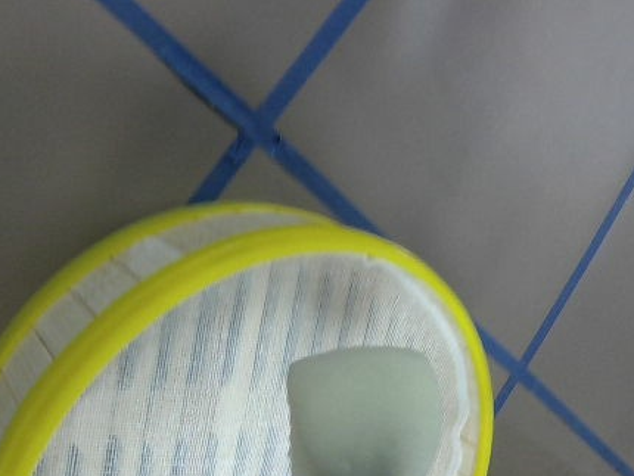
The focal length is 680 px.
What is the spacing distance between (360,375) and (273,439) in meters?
0.146

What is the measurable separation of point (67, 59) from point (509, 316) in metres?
0.283

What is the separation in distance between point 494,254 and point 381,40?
14.3 centimetres

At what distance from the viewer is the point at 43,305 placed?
23.9cm

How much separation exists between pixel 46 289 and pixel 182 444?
0.080m

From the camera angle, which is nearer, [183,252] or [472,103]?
[183,252]

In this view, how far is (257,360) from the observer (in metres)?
0.278

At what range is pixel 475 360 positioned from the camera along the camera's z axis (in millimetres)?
309

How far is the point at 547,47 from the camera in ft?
1.229

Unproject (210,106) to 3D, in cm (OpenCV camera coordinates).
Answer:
(-4.2, -5.2, 27.2)

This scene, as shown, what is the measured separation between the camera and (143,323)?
203 millimetres

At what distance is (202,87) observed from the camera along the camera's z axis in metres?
0.268

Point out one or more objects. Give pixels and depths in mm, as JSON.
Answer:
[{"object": "bun", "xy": [373, 414], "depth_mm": 155}]

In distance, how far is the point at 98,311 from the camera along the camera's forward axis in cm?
21.3

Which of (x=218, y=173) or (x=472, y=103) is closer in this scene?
(x=218, y=173)

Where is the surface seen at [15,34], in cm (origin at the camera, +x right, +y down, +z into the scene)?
(-10.0, -6.8, 22.8)

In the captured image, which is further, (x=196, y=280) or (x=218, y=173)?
(x=218, y=173)

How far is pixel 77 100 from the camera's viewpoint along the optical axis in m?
0.243
